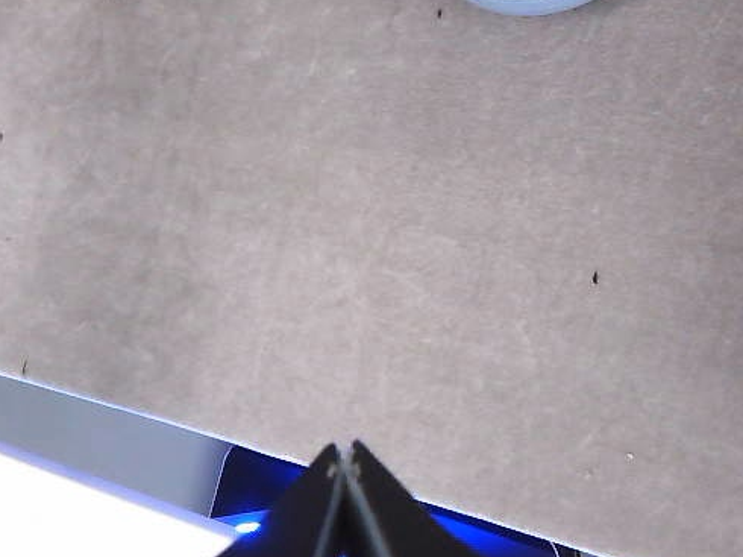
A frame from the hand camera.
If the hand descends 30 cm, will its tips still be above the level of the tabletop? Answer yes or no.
No
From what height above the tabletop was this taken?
About 35.1 cm
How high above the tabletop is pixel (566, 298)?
About 0.0 cm
